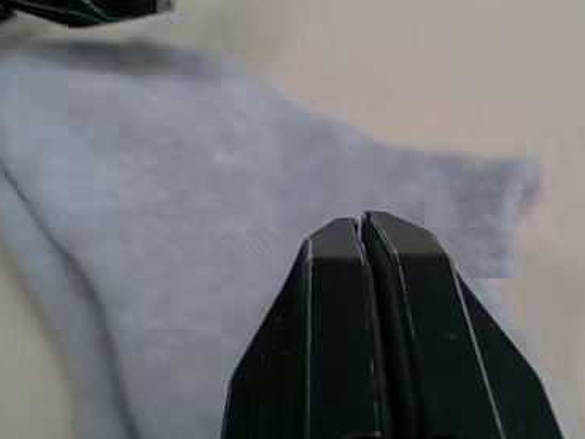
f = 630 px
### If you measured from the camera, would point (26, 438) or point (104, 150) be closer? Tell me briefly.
Going with point (26, 438).

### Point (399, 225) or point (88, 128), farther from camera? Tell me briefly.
Looks like point (88, 128).

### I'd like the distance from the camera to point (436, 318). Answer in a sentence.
I'd estimate 66 millimeters.

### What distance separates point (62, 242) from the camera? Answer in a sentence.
The depth is 140 millimeters.

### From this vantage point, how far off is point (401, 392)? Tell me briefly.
61 millimeters, roughly.

